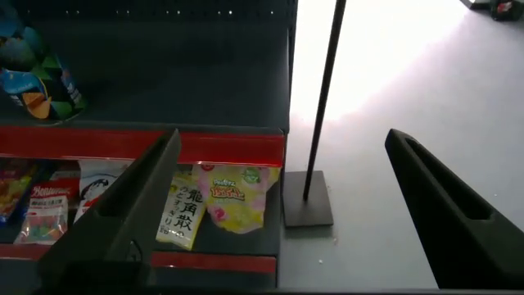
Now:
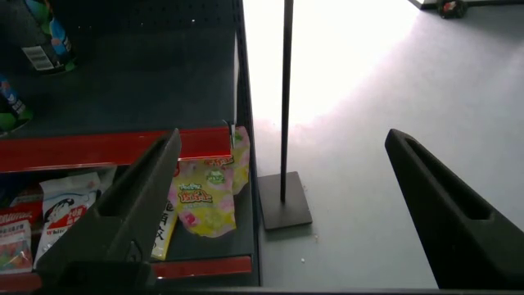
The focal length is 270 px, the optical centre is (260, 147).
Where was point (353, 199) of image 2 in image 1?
[377, 205]
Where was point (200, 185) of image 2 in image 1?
[234, 182]
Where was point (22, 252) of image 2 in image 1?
[59, 226]
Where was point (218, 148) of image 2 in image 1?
[268, 157]
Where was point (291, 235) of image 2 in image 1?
[310, 234]
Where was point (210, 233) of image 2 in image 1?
[237, 229]
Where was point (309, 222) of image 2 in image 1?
[330, 224]
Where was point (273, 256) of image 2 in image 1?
[291, 254]
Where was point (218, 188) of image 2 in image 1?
[251, 187]
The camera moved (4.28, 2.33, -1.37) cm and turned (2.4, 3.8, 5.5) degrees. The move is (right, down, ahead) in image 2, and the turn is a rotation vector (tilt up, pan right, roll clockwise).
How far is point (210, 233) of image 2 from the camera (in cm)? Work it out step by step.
Same point in image 1: (237, 229)
Lens distortion: small
Corrected for the turn = (237, 229) rotated by (-2.4, -3.8, -5.5) degrees = (227, 245)
Shift in x = 227 - 210 = 17 px
Pixels from centre = 227 - 260 = -33 px
Depth = (focal length × move right - pixels from centre × move ahead) / shift = (270 × 4.28 - (-33) × (-1.37)) / 17 = (1155.6 - 45.21) / 17 = 1110.39 / 17 = 65.3 cm
